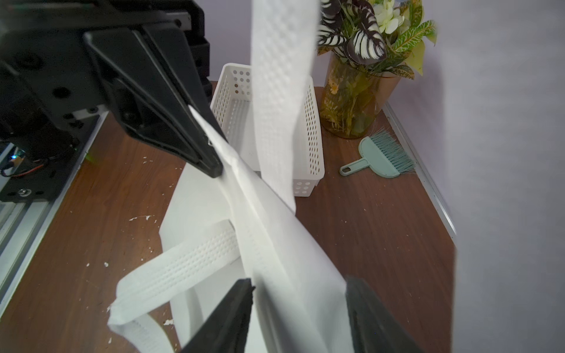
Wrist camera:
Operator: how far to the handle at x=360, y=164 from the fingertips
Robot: 427 mm
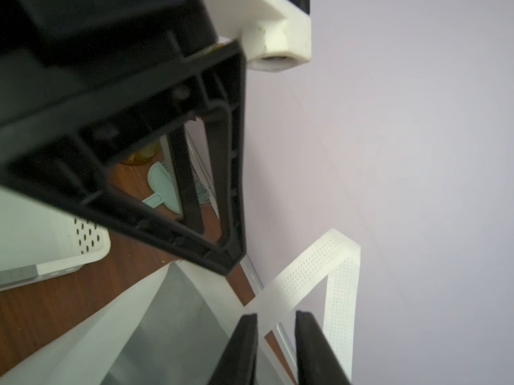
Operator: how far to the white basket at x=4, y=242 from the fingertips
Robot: 371 mm
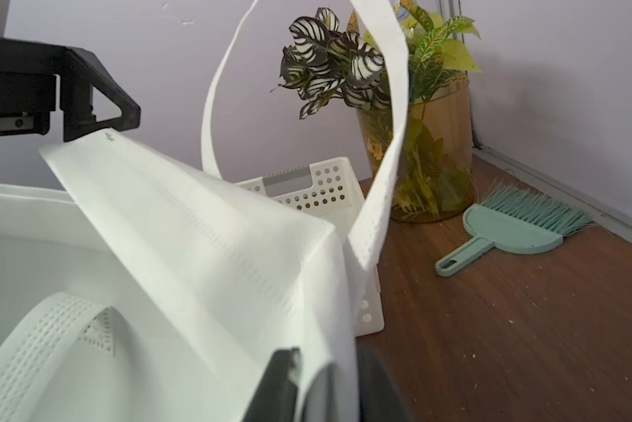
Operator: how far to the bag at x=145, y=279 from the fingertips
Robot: 65 mm
